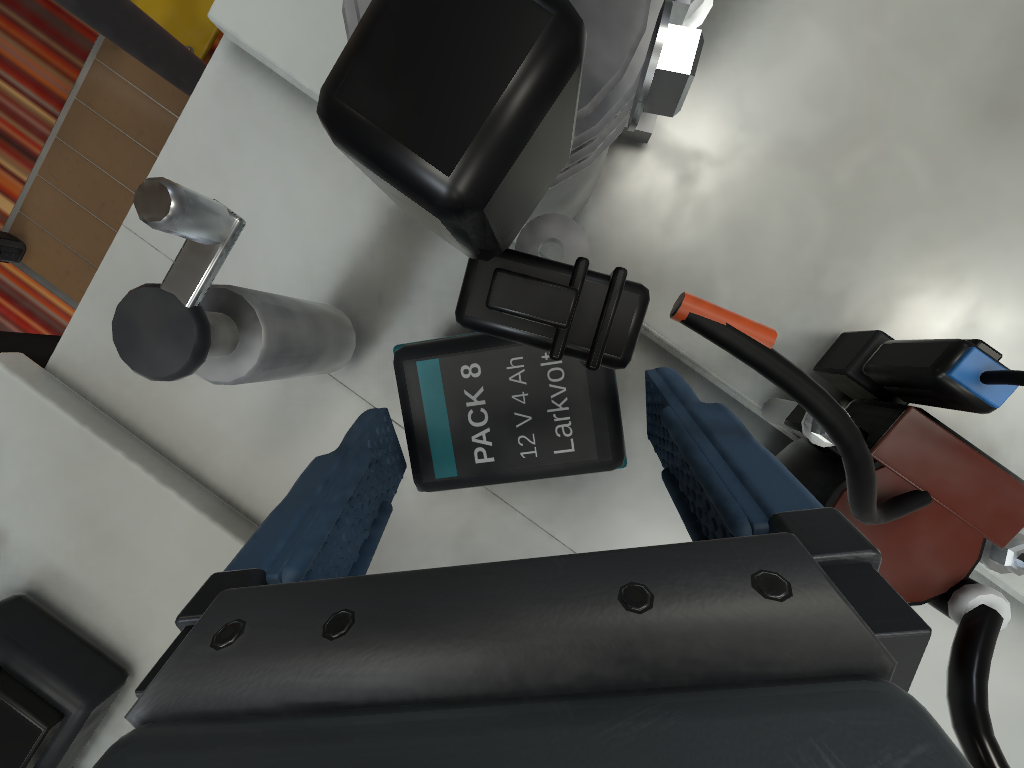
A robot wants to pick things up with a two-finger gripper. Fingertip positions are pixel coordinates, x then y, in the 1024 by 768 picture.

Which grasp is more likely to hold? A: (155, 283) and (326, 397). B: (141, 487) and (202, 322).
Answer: A

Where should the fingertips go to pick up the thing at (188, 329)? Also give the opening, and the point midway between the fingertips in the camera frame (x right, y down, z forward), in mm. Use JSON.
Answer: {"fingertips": [[125, 261], [301, 359]], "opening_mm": 60, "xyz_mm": [-88, -22, 118]}

